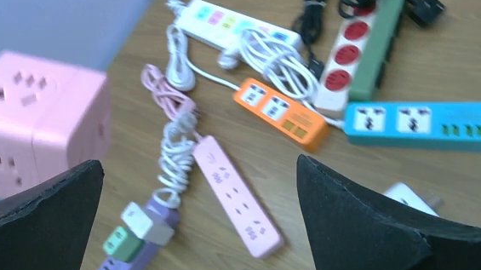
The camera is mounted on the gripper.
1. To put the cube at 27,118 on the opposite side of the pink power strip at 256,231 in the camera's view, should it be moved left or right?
right
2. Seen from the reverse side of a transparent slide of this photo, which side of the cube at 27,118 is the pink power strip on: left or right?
left
